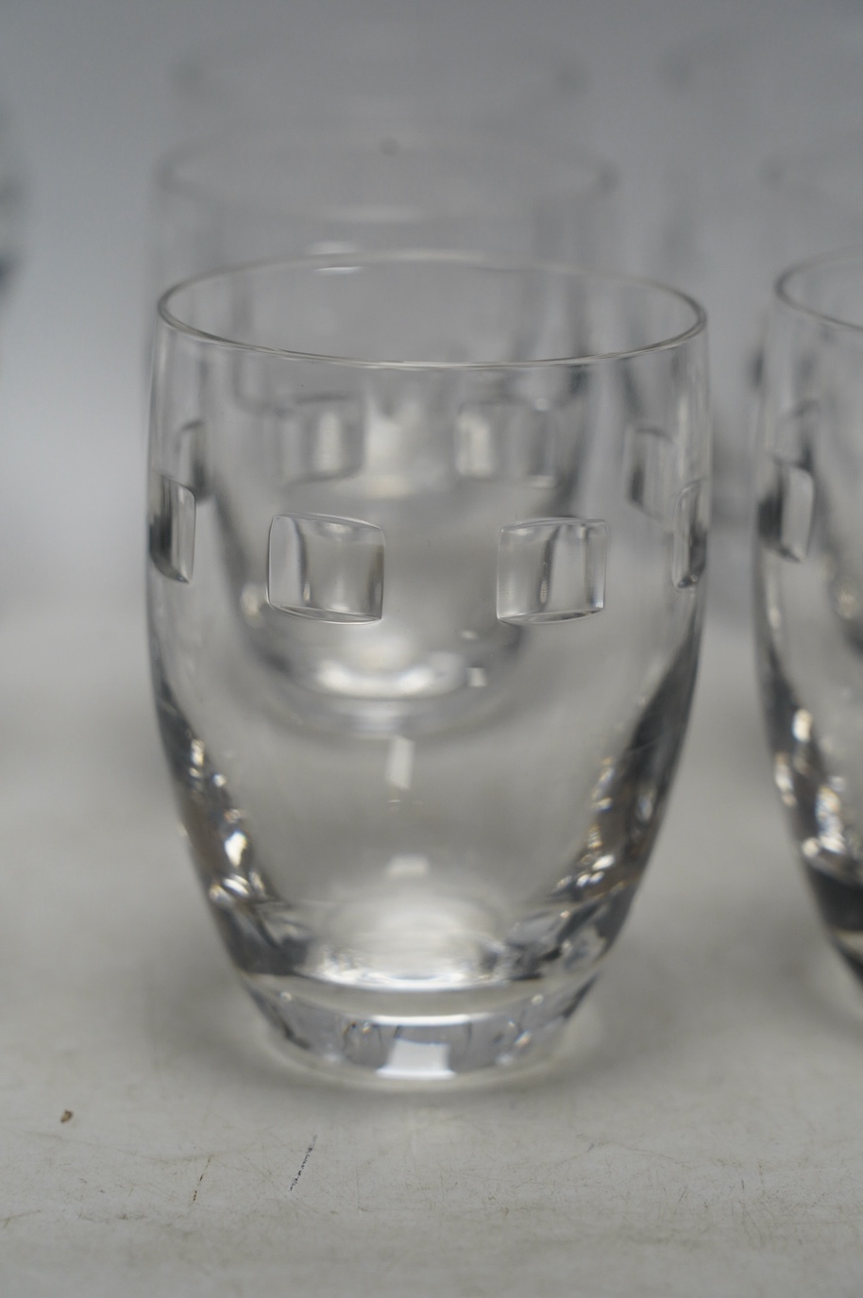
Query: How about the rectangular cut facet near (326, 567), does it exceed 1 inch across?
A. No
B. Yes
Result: A. No
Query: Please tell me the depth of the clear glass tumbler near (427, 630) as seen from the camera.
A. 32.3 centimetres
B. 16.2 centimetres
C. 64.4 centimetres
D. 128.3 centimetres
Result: A. 32.3 centimetres
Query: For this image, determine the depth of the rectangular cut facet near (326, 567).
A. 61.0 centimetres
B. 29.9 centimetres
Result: B. 29.9 centimetres
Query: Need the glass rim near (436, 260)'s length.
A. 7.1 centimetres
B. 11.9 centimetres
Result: A. 7.1 centimetres
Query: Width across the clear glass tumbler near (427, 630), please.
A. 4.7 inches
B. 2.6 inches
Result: B. 2.6 inches
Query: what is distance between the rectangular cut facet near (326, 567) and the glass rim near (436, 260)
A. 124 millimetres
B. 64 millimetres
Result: B. 64 millimetres
